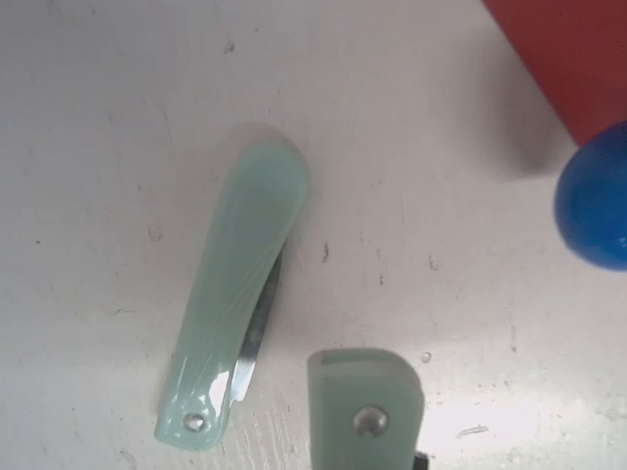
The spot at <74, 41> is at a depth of 12.3 cm.
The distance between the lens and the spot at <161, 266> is 12.9 cm.
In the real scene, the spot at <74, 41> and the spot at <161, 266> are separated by 6.2 cm, point to point.
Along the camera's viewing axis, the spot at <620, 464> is 12.8 cm out.
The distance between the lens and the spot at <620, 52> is 8.5 cm.
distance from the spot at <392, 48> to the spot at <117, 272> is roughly 10.3 cm
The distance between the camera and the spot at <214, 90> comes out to 12.2 cm.
